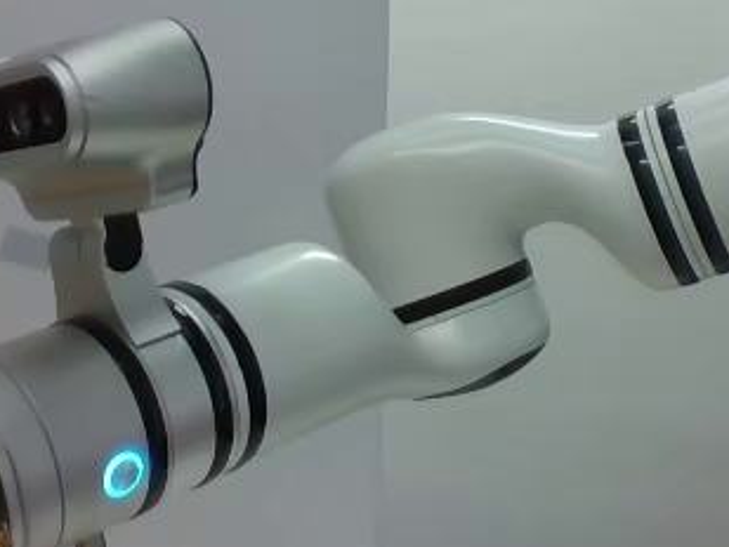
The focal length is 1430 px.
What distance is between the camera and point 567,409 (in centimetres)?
265.8

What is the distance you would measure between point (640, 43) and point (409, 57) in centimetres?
39.1

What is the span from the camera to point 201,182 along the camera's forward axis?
79.3 cm

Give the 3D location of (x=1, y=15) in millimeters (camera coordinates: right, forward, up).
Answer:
(-203, 791, 145)

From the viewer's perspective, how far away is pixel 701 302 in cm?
261.7

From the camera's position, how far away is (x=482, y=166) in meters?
0.492

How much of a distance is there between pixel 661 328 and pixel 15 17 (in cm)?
198.9

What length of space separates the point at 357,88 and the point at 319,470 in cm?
21.2

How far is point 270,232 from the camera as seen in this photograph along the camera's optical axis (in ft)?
2.603

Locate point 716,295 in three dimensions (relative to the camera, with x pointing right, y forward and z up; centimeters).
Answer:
(62.8, 261.5, -3.9)

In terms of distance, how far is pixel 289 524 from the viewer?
80.0 centimetres

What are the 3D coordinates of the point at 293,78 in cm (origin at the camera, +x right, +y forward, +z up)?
(-3.9, 78.8, 10.8)

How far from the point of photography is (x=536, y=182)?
0.494m

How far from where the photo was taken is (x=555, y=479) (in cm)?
267.7

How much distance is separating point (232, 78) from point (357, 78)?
0.069 meters

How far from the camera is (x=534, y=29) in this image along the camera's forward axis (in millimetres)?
2454
